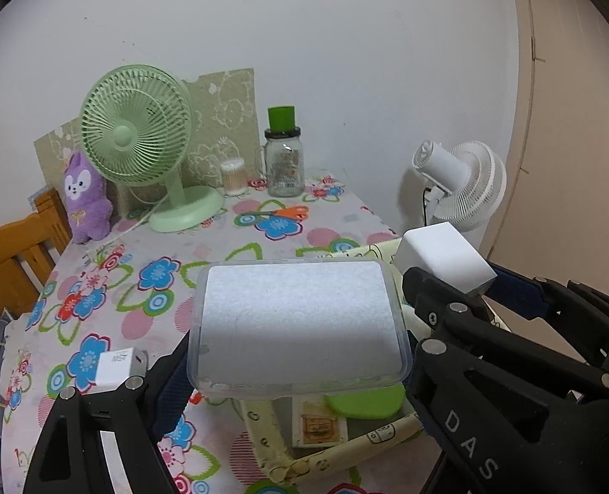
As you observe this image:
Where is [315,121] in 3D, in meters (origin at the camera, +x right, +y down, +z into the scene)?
(0.028, -0.315, 0.602)

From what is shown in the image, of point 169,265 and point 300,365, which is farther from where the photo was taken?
point 169,265

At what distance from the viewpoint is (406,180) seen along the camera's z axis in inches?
31.30

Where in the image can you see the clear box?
[298,324]

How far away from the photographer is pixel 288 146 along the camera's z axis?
0.47 m

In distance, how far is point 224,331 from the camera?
0.288 feet

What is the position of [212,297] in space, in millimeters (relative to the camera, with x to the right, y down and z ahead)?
(-36, 20, 96)

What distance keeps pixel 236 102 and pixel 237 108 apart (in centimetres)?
1.5

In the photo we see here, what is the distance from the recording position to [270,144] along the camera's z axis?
0.48 m

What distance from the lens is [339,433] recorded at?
6.29 inches

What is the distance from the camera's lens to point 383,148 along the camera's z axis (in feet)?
2.31

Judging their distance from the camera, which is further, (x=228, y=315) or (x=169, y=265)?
(x=169, y=265)

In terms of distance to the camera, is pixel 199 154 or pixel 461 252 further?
pixel 199 154

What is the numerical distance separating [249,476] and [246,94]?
0.66 meters

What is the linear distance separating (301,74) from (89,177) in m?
0.54

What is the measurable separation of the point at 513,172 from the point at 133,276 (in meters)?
1.33

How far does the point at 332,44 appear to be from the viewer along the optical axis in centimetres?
49.0

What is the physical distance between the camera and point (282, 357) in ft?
0.28
